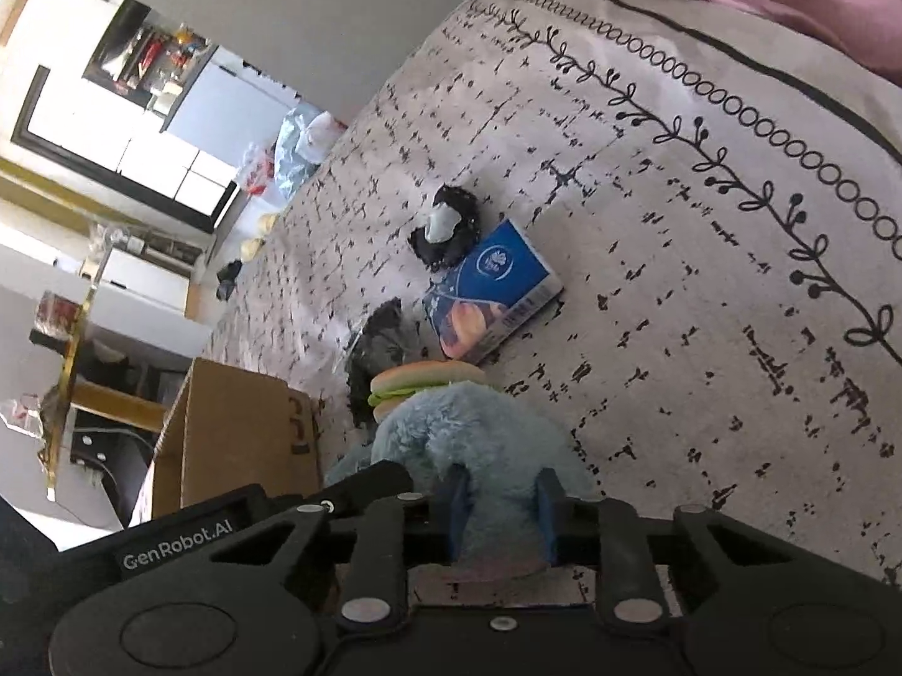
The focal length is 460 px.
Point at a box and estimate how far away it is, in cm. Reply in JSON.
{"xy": [502, 282], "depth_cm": 22.6}
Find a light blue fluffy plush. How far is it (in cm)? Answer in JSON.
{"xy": [471, 425], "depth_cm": 14.5}
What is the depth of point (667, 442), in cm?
16.5
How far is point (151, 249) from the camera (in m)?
2.401
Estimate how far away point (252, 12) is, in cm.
86.1
